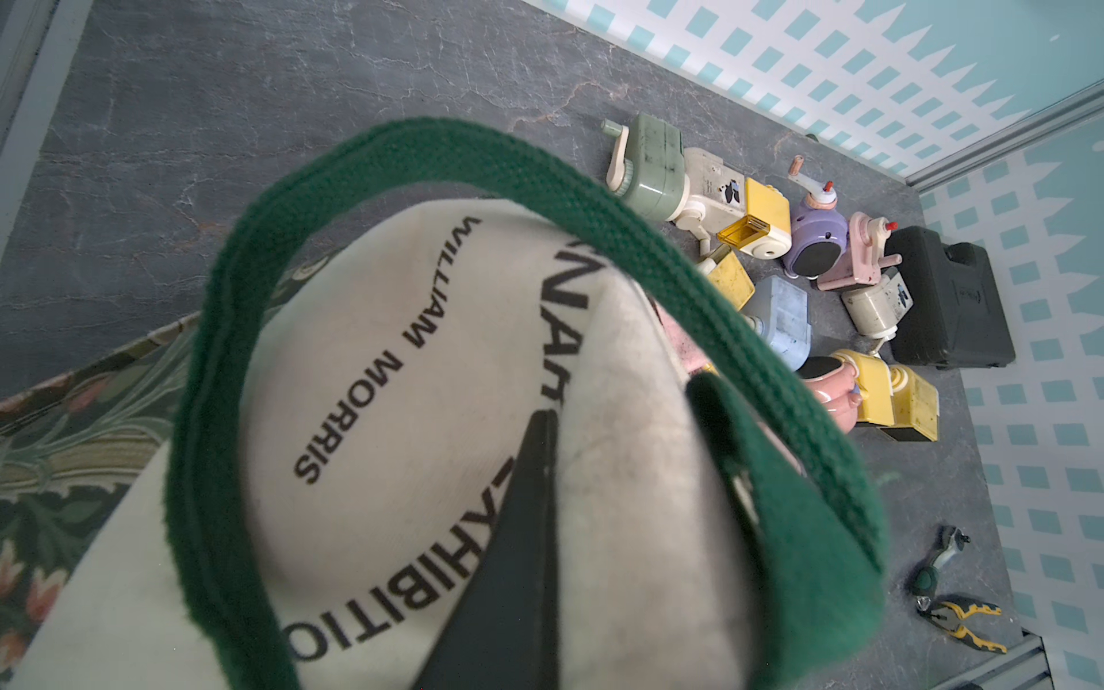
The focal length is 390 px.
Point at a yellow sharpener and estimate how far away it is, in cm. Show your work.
Pixel: (914, 394)
Edge pixels: (909, 441), (917, 374)
Apparent span = sqrt((917 - 909)^2 + (441 - 374)^2) = 67 px
Actual span ≈ 8.7 cm
Distance from the camera = focal length * actual span / apparent span = 390 * 8.7 / 67 = 50.6 cm
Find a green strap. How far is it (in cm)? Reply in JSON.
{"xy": [201, 535], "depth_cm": 10.1}
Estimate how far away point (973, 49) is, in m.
0.52
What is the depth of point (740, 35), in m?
0.49
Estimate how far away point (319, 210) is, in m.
0.11
